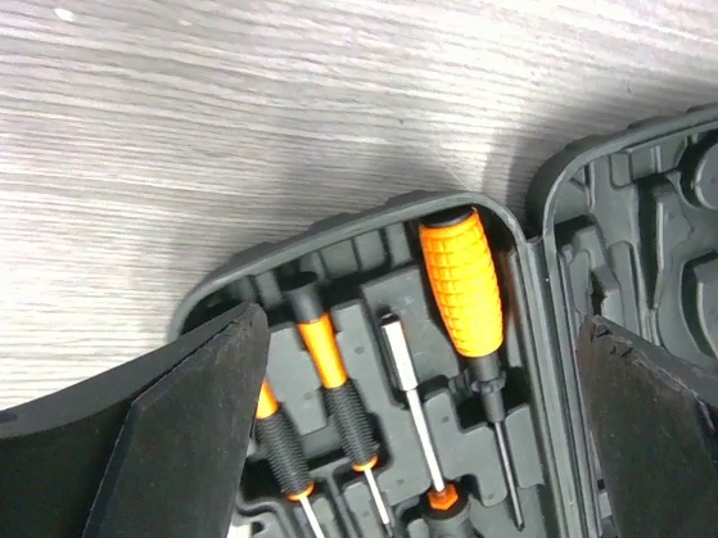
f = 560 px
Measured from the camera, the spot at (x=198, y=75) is 0.205 m away.
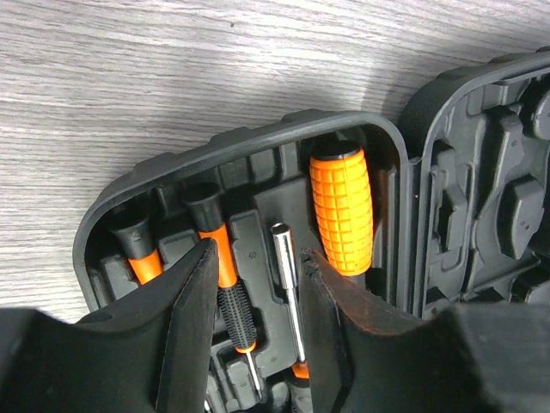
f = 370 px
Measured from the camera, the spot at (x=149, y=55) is 0.138 m away.
